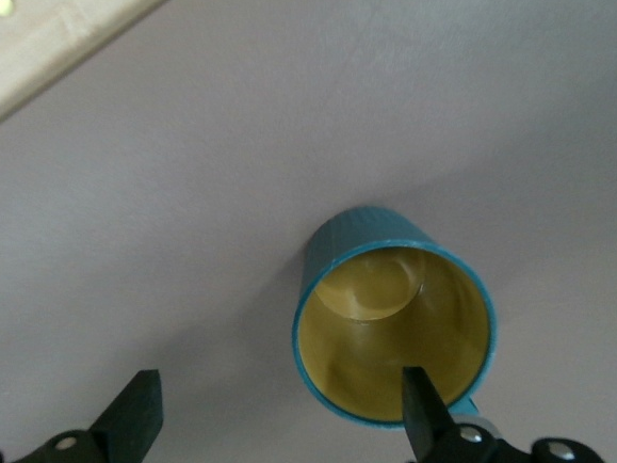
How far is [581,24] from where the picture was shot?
22.2 centimetres

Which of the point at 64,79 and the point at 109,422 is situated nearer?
the point at 109,422

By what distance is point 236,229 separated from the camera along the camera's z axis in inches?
9.92

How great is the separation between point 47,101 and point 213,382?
0.657 feet

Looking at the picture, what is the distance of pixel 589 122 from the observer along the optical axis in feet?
0.765

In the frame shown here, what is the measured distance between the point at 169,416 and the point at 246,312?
94 mm

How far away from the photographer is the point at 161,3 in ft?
0.736

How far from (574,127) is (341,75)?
0.452 feet

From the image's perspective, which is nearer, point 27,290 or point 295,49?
point 295,49

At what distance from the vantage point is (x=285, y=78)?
23.2 centimetres

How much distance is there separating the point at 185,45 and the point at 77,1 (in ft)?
0.187

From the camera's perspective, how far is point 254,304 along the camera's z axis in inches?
10.32

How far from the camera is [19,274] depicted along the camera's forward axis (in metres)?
0.261

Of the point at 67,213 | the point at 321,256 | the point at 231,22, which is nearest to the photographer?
the point at 321,256

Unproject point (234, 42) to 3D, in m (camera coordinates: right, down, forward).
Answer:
(-0.041, -0.106, 0.229)

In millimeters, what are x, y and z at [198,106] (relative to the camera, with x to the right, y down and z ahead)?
(-63, -72, 237)

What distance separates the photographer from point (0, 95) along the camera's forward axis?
227mm
